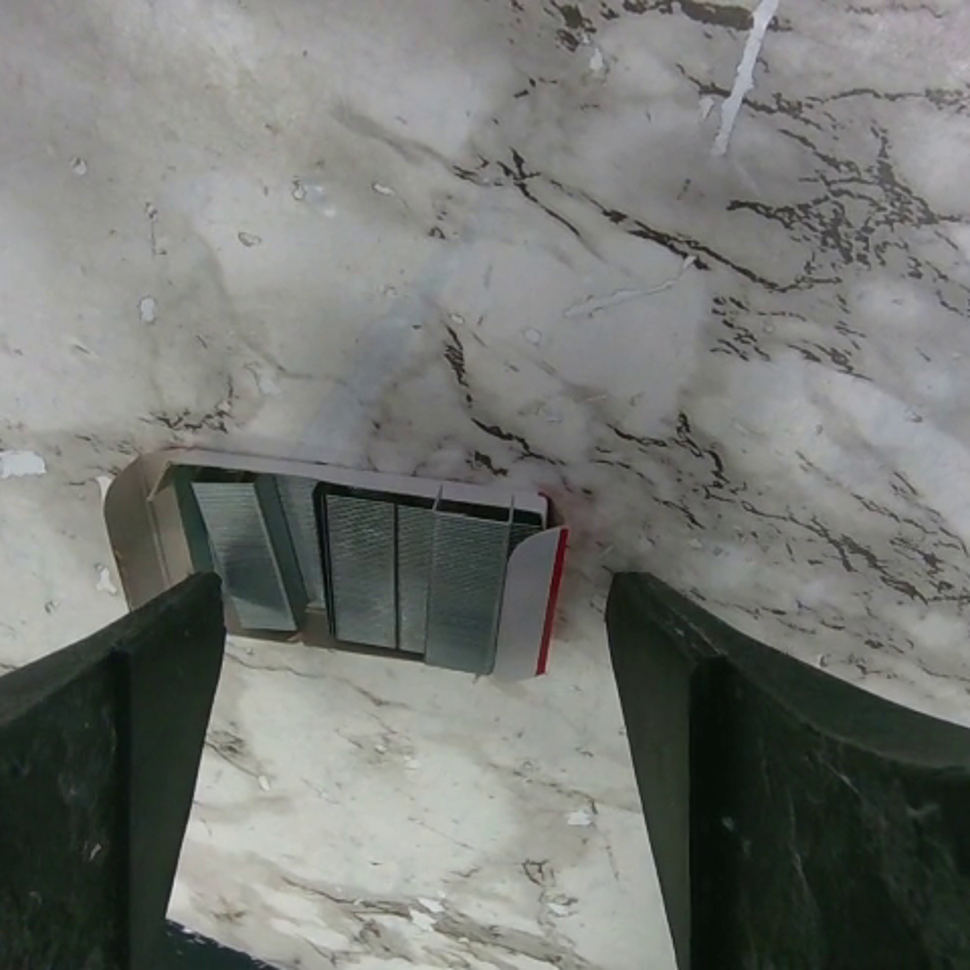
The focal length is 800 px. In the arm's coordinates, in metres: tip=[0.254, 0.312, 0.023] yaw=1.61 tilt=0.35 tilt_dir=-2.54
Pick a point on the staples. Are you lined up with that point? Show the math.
Staples: pixel (389, 570)
Spot straight below the gripper: (416, 586)
Gap right in the image: about -0.005 m
Gap up in the image: about 0.004 m
Image right, in the arm's axes = (cos(yaw), sin(yaw)) = (cos(1.61), sin(1.61)) = (-0.039, 0.999)
Image up, in the arm's axes = (-sin(yaw), cos(yaw)) = (-0.999, -0.039)
Move = gap right * image right + gap up * image up = -0.005 * (-0.039, 0.999) + 0.004 * (-0.999, -0.039) = (-0.004, -0.005) m
Target = tip + move = (0.254, 0.312) + (-0.004, -0.005) = (0.250, 0.307) m
Distance to move = sqrt((-0.004)^2 + (-0.005)^2) = 0.006 m
Lined up (within 0.02 m)? 0.006 < 0.02, so yes
